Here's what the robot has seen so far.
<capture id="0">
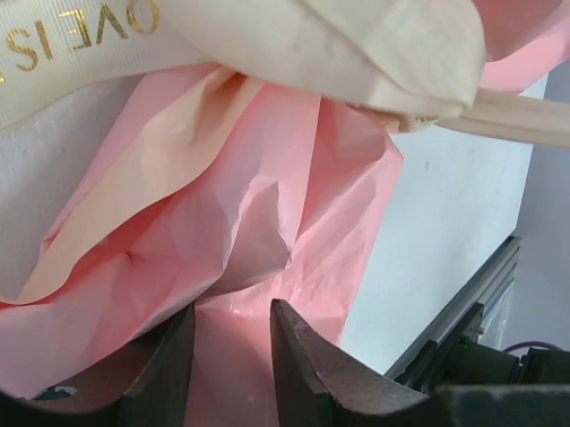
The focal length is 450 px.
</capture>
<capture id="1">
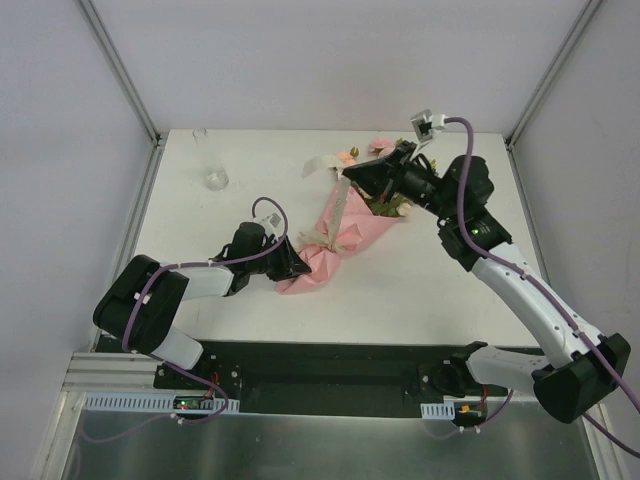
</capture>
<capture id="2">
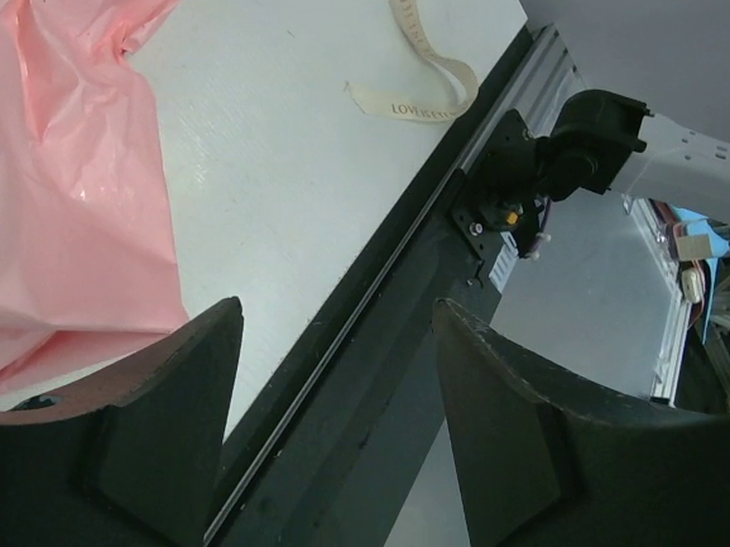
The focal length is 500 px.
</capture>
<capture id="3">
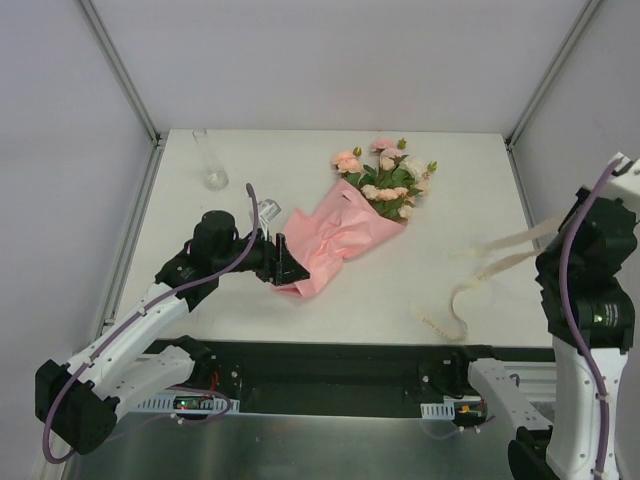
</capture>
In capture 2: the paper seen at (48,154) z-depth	22.9 cm
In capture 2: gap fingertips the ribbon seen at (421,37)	42.6 cm
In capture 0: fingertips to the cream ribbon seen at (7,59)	9.5 cm
